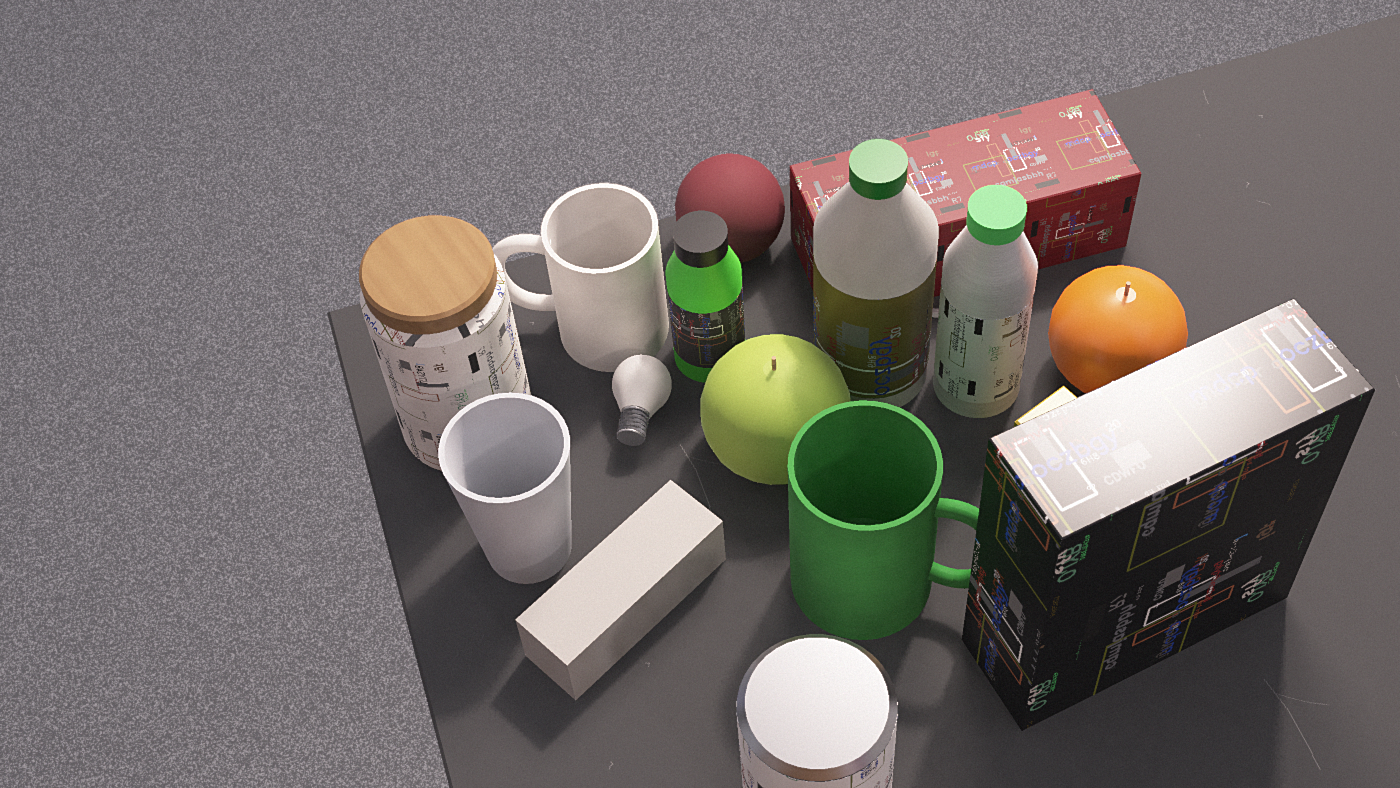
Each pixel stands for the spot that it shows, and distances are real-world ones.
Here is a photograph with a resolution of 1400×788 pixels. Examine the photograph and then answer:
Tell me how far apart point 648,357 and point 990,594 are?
26.0 cm

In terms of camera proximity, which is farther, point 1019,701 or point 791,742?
point 1019,701

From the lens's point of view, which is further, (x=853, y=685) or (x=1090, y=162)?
(x=1090, y=162)

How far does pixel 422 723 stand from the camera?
196.5cm

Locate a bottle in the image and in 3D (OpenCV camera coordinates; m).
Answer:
[703,294], at (0.002, -0.055, 1.026)

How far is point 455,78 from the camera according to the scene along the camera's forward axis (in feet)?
8.244

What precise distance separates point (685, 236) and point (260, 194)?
1518 millimetres

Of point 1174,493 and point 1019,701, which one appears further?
point 1019,701

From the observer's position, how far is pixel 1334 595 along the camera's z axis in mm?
991

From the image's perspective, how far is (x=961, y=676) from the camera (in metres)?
0.975

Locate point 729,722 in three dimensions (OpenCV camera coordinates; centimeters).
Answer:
(1.5, 17.1, 96.7)

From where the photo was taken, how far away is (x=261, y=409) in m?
2.212

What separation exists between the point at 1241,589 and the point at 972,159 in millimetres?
301

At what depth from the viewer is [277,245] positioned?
7.738 ft

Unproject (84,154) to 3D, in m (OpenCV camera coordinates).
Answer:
(-0.819, -0.319, 2.468)

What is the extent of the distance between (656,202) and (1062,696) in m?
1.497

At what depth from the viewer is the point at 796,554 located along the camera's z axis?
96.2 cm

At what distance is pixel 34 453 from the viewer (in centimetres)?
219.3
